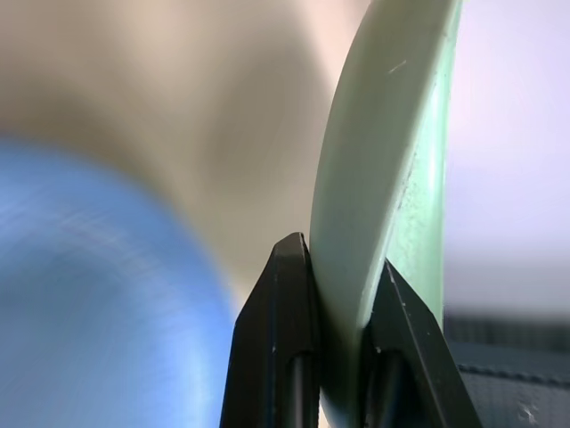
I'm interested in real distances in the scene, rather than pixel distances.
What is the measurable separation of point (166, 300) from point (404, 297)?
0.448 ft

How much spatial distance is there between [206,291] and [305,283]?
0.13m

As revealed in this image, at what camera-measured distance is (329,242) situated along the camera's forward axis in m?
0.07

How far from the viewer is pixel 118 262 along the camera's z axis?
15.5 centimetres

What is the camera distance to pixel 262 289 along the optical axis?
0.221 feet

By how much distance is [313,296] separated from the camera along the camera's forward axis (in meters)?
0.07

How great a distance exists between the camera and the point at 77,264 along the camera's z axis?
0.464ft

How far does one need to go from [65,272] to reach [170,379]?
0.249 feet

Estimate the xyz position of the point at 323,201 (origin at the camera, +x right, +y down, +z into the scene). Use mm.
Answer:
(8, -2, 68)

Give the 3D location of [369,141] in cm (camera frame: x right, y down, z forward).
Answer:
(1.5, -1.2, 6.1)

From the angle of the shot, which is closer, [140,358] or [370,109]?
[370,109]

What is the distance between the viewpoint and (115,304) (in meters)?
0.15

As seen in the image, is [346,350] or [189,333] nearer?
[346,350]

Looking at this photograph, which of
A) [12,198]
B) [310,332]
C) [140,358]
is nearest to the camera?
[310,332]

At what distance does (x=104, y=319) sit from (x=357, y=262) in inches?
5.19

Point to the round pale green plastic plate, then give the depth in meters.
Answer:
(392, 134), 0.059 meters

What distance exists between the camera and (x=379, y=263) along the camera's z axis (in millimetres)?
60

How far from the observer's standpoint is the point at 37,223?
12.5cm
